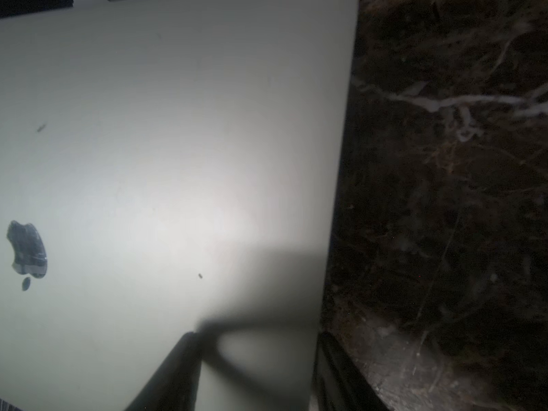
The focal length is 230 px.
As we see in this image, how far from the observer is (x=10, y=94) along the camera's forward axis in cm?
9.5

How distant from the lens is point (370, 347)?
0.150 m

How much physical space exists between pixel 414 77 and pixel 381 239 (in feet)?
0.342

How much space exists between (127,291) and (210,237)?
4.9 centimetres

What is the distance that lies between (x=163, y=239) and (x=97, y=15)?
78 mm

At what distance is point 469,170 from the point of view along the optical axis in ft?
0.464

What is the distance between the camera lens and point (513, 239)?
127 millimetres

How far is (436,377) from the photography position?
13.1 centimetres

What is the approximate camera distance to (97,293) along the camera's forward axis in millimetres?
96

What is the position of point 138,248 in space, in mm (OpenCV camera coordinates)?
(-55, 16, 88)

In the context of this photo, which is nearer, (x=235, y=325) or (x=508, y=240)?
(x=235, y=325)

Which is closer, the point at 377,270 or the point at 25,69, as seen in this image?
the point at 25,69

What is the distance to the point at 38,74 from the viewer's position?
0.293 feet

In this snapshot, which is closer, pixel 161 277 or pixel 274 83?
pixel 274 83

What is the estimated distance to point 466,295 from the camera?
13.2 centimetres

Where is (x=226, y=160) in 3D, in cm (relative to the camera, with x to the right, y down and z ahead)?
(-1.5, -1.3, 7.2)

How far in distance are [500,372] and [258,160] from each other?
152 mm

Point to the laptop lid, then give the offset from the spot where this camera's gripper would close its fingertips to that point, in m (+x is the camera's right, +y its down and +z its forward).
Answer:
(141, 159), offset (-0.040, -0.068, -0.013)
